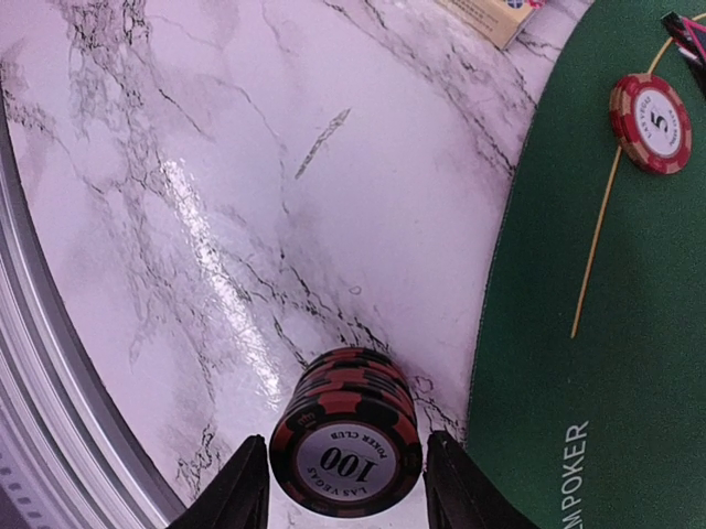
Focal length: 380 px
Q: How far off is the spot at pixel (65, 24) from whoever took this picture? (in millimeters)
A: 116 millimetres
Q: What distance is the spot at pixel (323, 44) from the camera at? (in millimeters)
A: 116 millimetres
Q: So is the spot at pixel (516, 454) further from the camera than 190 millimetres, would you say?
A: no
